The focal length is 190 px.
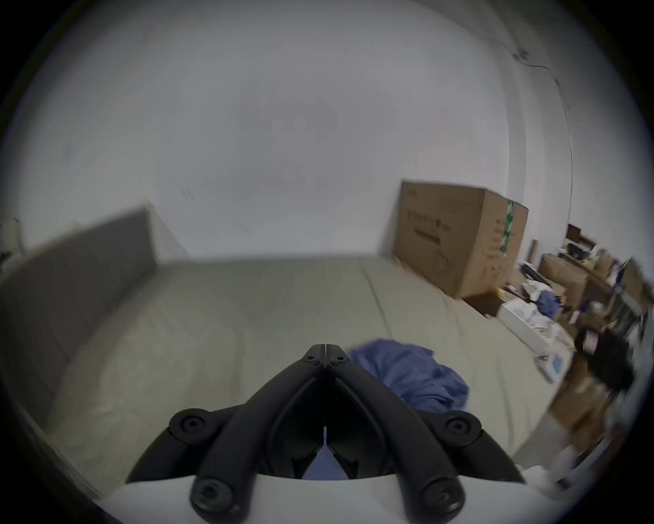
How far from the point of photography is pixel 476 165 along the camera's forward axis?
1.15 m

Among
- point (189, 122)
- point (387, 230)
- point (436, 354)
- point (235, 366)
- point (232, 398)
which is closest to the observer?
point (232, 398)

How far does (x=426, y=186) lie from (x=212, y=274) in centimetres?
116.0

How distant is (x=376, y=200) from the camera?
109.6 centimetres

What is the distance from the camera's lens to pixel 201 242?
93.4 centimetres

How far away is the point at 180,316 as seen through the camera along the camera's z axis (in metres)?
0.51

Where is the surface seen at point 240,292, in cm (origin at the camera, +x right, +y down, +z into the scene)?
(-33.4, 11.4, 69.4)

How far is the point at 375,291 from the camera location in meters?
0.77

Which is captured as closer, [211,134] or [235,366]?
[235,366]

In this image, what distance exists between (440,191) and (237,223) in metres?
1.04

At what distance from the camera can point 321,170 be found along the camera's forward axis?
0.96 metres

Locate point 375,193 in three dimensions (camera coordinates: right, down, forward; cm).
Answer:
(28.3, -40.9, 108.0)

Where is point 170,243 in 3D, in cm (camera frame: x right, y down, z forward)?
(-91.0, -11.3, 87.7)

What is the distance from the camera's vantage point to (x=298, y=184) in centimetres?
96.1

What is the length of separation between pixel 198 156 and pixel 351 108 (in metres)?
0.87

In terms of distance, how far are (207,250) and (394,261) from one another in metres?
1.10

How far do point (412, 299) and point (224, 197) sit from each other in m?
1.02

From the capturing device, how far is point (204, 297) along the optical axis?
2.084ft

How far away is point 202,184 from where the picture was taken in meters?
0.83

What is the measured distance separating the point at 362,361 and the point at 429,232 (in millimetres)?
760

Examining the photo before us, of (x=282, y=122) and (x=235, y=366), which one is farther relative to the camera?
(x=282, y=122)

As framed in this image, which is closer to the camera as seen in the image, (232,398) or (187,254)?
(232,398)

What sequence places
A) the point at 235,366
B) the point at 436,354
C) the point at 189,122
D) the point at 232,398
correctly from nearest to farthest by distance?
the point at 232,398 < the point at 235,366 < the point at 436,354 < the point at 189,122
